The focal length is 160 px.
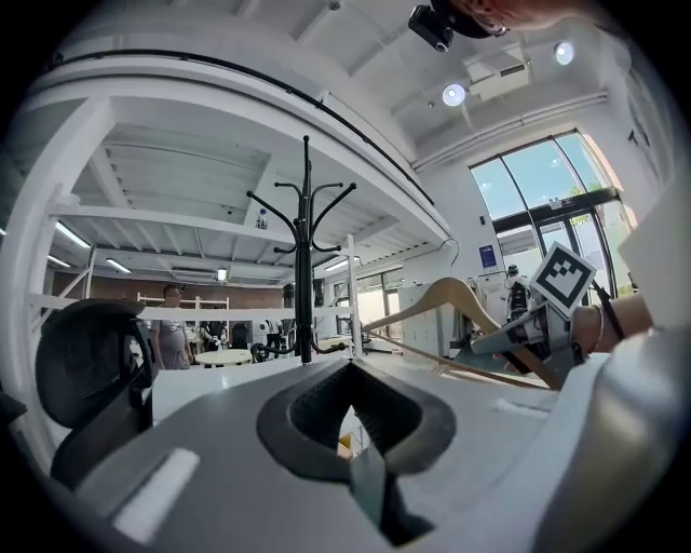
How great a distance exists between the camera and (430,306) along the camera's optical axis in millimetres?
278

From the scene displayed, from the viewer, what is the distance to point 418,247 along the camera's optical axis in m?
3.789

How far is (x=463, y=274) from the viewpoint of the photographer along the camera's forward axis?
309.7cm

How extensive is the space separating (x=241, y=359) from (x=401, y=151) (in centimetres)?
533.8

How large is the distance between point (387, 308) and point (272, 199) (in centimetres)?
406.7

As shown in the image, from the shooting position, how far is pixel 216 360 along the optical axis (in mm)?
1831

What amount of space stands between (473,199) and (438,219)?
141.4cm

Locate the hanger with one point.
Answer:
[443, 296]

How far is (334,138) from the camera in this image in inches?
48.24

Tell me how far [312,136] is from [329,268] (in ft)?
10.215

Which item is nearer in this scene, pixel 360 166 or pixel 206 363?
pixel 360 166

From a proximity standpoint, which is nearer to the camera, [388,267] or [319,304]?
[319,304]

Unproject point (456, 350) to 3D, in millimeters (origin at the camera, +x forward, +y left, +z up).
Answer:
(3017, -2405, -1669)

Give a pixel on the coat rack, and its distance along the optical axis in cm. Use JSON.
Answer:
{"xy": [305, 269], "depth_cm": 48.3}

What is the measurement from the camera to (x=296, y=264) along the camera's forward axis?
1.608 ft

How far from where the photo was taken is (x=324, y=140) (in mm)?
1143

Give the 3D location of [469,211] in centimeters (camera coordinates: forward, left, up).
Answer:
(303.3, -274.7, 144.4)

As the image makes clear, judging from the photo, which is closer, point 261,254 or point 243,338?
point 261,254

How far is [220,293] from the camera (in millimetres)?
3857
